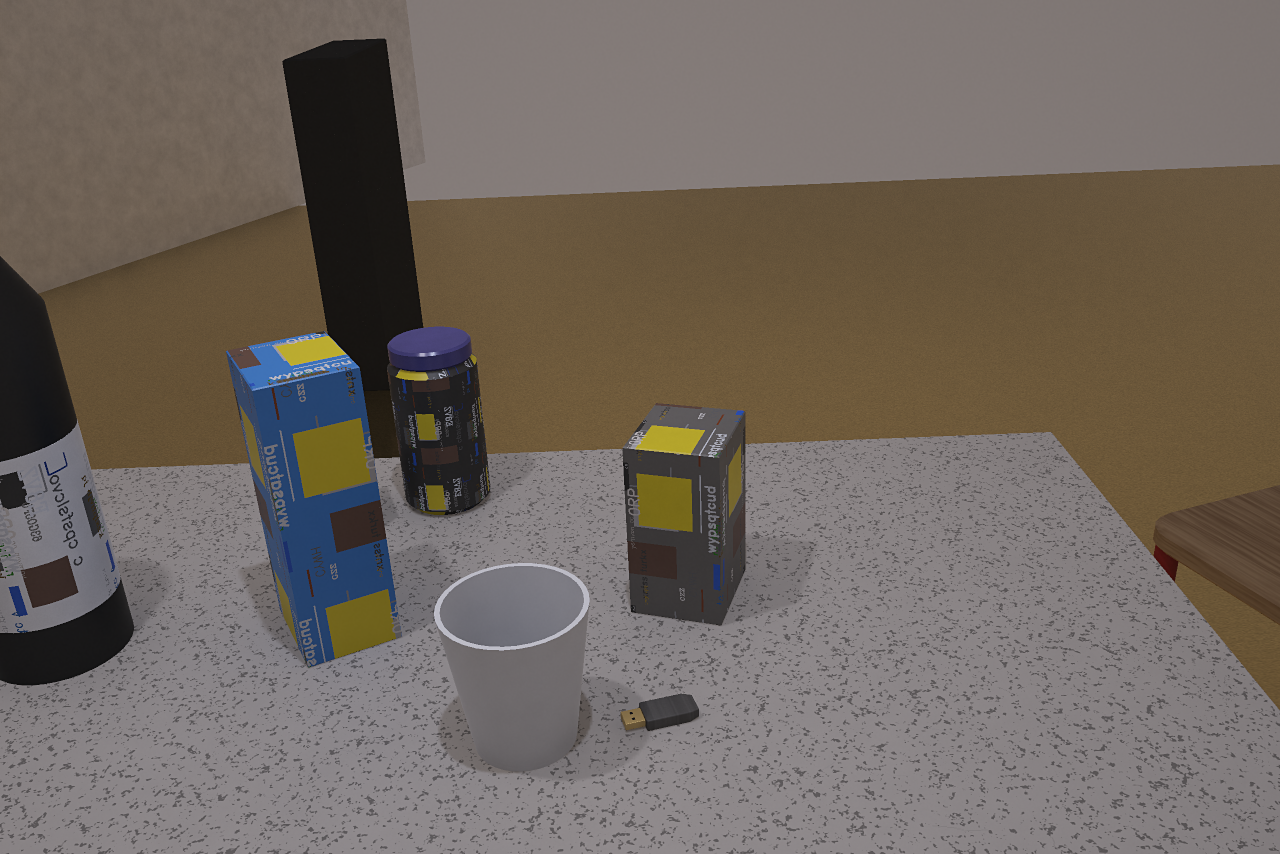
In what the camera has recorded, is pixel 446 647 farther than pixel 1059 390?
No

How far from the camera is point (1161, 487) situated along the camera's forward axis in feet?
7.706

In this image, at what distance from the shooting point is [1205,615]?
6.309ft

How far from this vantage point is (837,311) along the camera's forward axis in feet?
11.412

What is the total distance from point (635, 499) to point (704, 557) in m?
0.058

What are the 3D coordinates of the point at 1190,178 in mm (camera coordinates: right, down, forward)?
(2463, -1112, 4938)

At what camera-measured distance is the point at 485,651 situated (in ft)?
1.853

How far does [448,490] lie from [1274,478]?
212.6 centimetres

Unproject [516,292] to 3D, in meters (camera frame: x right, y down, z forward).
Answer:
(-0.425, -0.463, 3.799)

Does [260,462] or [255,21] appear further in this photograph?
[255,21]

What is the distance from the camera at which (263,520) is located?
728 mm

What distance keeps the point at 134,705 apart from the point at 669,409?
38.4 cm

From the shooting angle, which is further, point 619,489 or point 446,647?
point 619,489

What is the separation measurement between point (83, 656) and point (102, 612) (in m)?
0.029

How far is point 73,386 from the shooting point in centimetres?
315.5

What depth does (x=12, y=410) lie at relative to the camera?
0.638m

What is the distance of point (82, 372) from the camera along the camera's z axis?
3256mm
